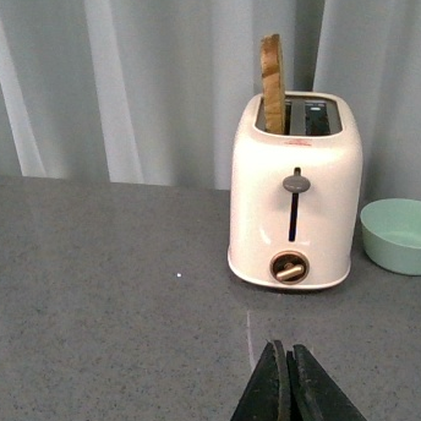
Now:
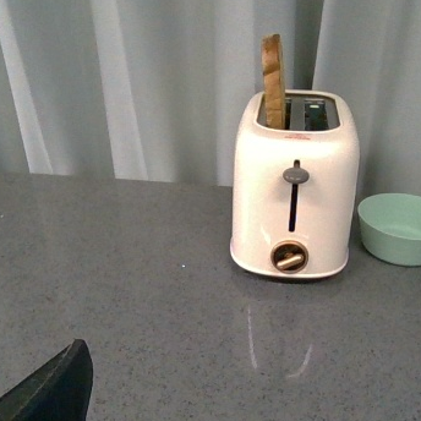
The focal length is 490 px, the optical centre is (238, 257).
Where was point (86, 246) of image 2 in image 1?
[78, 254]
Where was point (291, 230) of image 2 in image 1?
[291, 240]
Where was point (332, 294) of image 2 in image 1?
[333, 305]
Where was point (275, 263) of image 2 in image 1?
[275, 274]
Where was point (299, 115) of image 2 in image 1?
[299, 118]
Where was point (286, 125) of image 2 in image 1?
[286, 128]
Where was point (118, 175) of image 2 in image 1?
[112, 178]
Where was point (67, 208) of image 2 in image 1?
[60, 213]
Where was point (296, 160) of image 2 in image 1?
[297, 168]
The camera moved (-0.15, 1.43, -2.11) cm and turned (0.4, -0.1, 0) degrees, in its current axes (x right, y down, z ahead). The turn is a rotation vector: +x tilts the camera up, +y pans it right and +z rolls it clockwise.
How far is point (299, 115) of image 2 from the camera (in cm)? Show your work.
In image 1: (299, 118)
Lens distortion: small
Corrected for the turn = (299, 118) rotated by (-0.4, 0.1, 0) degrees = (300, 122)
Disparity in y = 122 - 115 = 7 px, too small to triangulate
Depth by eye: about 56.0 cm
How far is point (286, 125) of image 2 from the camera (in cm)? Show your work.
In image 1: (286, 128)
Lens distortion: small
Corrected for the turn = (286, 128) rotated by (-0.4, 0.1, 0) degrees = (287, 132)
Disparity in y = 132 - 125 = 7 px, too small to triangulate
Depth by eye: about 53.6 cm
